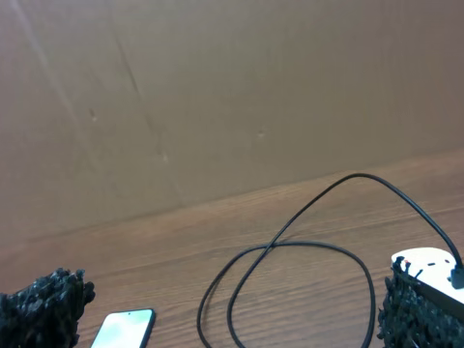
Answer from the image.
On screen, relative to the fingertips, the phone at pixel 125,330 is lower.
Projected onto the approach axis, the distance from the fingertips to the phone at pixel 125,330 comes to 212 millimeters.
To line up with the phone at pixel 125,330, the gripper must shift left.
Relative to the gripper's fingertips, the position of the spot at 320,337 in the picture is lower.
